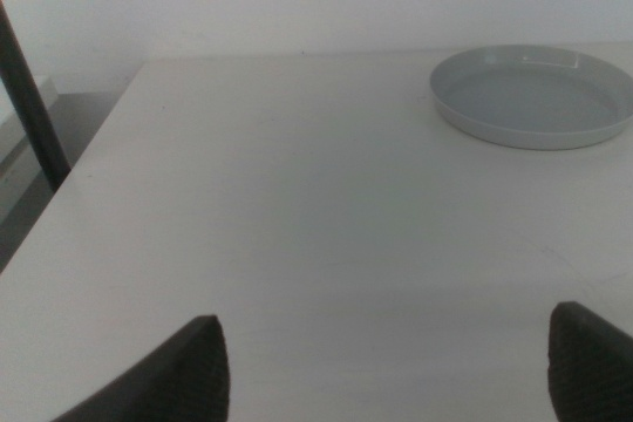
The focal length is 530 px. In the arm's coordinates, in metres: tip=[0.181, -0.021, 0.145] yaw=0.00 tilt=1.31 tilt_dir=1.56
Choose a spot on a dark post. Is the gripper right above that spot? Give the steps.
Dark post: pixel (28, 100)
Spot straight below the gripper: below the image
Gap right in the image ≈ -0.242 m
Gap up in the image ≈ 0.269 m
Image right, in the arm's axes = (cos(yaw), sin(yaw)) = (cos(0.00), sin(0.00)) = (1.000, 0.000)
Image up, in the arm's axes = (-sin(yaw), cos(yaw)) = (0.000, 1.000)
Move = gap right · image right + gap up · image up = -0.242 · (1.000, 0.000) + 0.269 · (0.000, 1.000) = (-0.242, 0.269) m
Goal = tip + move = (0.181, -0.021) + (-0.242, 0.269) = (-0.061, 0.248) m
Distance to move = √((-0.242)² + 0.269²) = 0.362 m
Lined up (within 0.02 m)? 0.362 ≥ 0.02, so no
